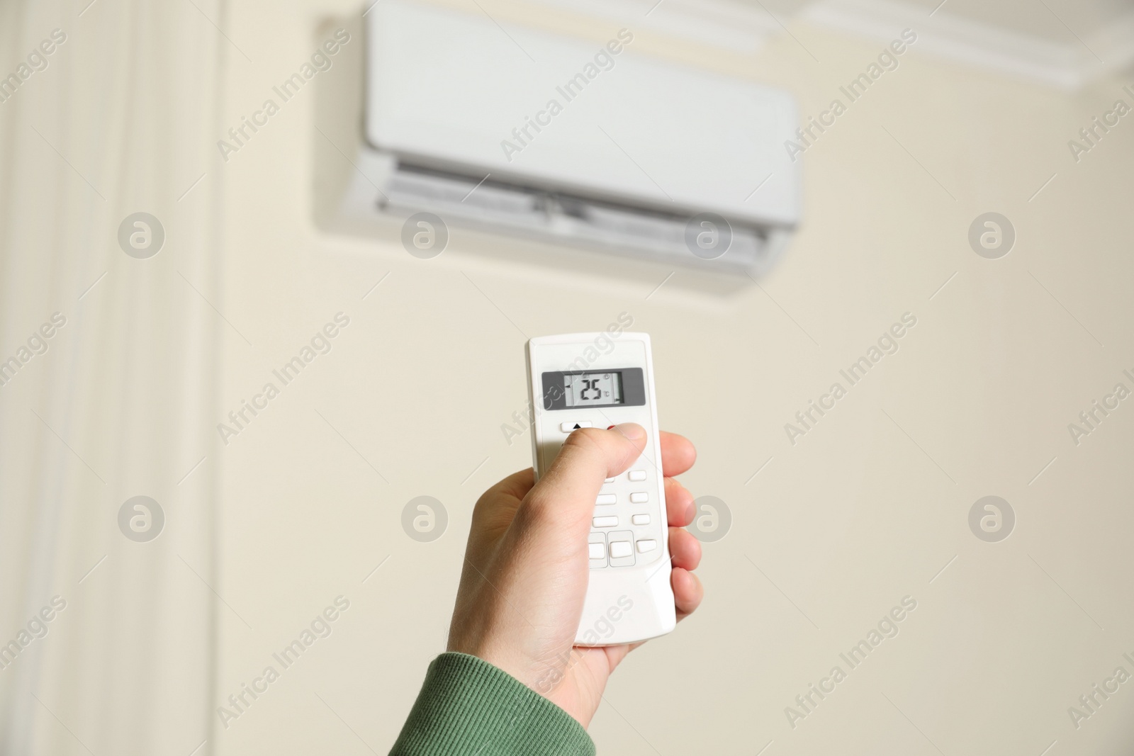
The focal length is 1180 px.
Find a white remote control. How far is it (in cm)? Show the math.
Position in the image: (624, 498)
Opposite edges: (583, 334), (640, 638)
Apparent size = √((640 − 583)² + (638 − 334)²) = 309 px
True size ≈ 15.0 cm
Depth = focal length × true size / apparent size = 1180 × 15.0 / 309 = 57.3 cm
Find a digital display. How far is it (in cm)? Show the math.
Position in the image: (593, 387)
Opposite edges: (543, 390), (646, 387)
Apparent size = √((646 − 543)² + (390 − 387)²) = 103 px
True size ≈ 5.1 cm
Depth = focal length × true size / apparent size = 1180 × 5.1 / 103 = 58.4 cm
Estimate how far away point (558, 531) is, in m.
0.520
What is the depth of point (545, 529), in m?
0.518
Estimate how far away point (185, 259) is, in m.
0.503
